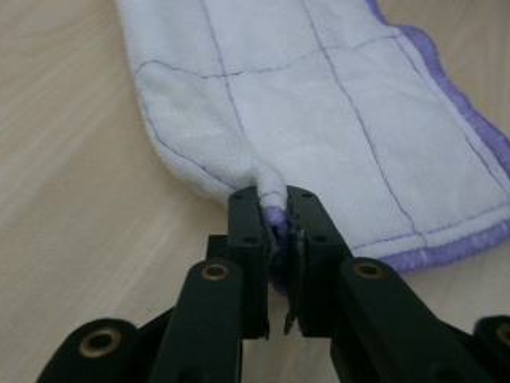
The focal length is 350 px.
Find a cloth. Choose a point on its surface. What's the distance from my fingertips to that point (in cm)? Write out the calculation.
Where the fingertips would meet: at (271, 214), depth ≈ 11.4 cm
Cloth: at (300, 94), depth ≈ 14.7 cm
Forward = object depth - fingertip depth = 14.7 - 11.4 = 3.3 cm
Right of the fingertips ≈ 1.5 cm
Down from the fingertips ≈ -4.8 cm
Distance = √(forward² + right² + down²) = √(3.3² + 1.5² + (-4.8)²) = 6.0 cm
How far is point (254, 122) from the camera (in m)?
0.135
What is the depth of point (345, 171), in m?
0.121
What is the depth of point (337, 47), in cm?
16.4
